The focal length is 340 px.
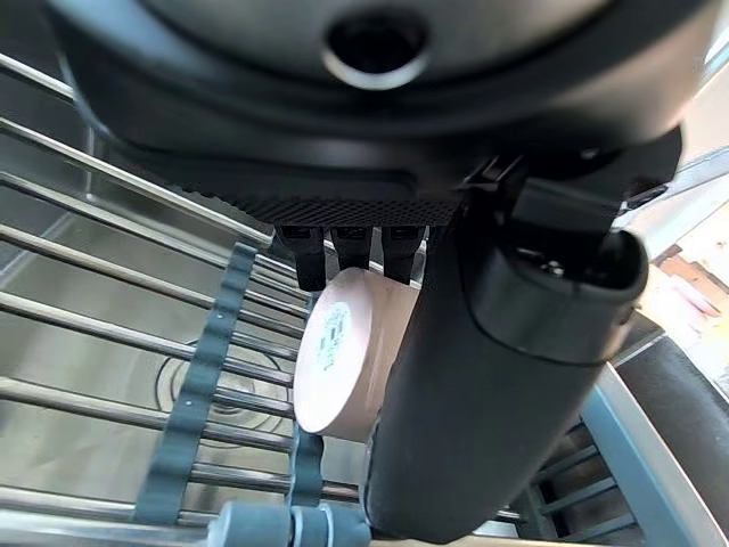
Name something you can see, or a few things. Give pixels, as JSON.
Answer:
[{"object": "wire rack", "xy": [199, 399]}]

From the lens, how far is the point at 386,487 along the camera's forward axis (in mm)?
87

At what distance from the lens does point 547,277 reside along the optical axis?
5.1 centimetres

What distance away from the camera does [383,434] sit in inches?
3.34

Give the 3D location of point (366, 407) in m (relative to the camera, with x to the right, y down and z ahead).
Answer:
(-0.004, 0.039, 0.111)

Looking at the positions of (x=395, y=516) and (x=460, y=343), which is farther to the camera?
(x=395, y=516)

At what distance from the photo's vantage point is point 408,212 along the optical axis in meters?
0.080

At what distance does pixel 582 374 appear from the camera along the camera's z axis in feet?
0.192

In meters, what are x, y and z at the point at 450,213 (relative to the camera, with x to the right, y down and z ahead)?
(0.016, -0.017, 0.079)

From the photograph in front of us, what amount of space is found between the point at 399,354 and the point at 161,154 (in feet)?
0.196

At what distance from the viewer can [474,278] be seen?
0.057 m

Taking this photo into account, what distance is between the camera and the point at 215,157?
5.5 cm

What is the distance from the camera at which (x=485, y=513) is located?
80 mm

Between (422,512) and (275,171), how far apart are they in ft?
0.275

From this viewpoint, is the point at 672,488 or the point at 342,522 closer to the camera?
the point at 342,522

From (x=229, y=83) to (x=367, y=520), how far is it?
0.333ft

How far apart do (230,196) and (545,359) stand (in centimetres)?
6.4

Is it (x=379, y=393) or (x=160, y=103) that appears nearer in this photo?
(x=160, y=103)
